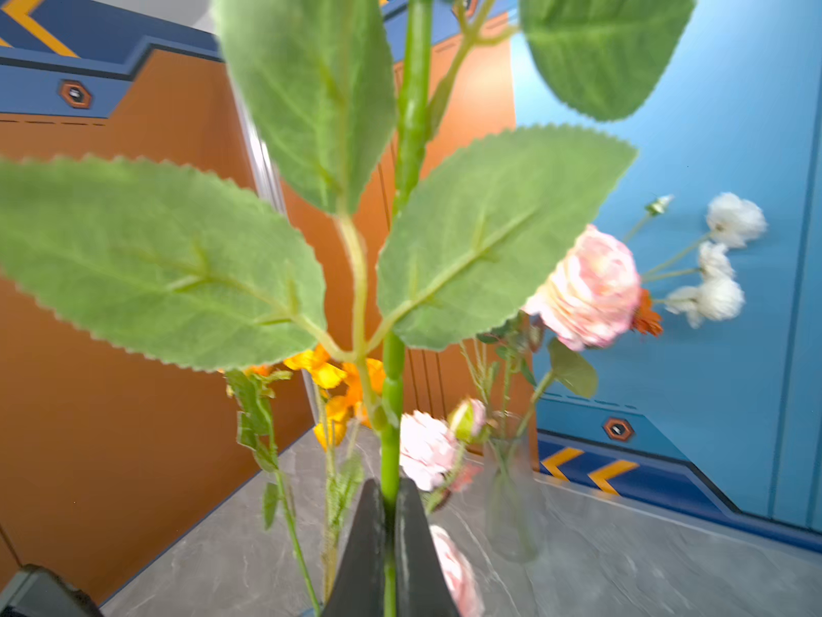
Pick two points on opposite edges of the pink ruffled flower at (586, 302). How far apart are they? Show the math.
Real size: about 7.0 cm
Opposite edges: (559, 338), (629, 250)
Apparent size = sqrt((629 - 559)^2 + (338 - 250)^2) = 112 px
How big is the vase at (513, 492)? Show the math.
Real size: about 22.0 cm
Opposite edges: (511, 415), (516, 562)
Apparent size = sqrt((516 - 511)^2 + (562 - 415)^2) = 147 px
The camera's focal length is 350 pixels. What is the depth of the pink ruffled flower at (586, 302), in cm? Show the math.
Depth = focal length * real size / apparent size = 350 * 7.0 / 112 = 21.9 cm
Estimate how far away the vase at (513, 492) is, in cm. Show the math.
Depth = focal length * real size / apparent size = 350 * 22.0 / 147 = 52.4 cm
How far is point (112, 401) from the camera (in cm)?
65.4
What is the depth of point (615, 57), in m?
0.068
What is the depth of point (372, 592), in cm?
6.0
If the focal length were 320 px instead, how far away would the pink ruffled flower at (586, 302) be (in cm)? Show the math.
Depth = focal length * real size / apparent size = 320 * 7.0 / 112 = 20.0 cm
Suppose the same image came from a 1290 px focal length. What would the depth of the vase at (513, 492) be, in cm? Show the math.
Depth = focal length * real size / apparent size = 1290 * 22.0 / 147 = 193.1 cm
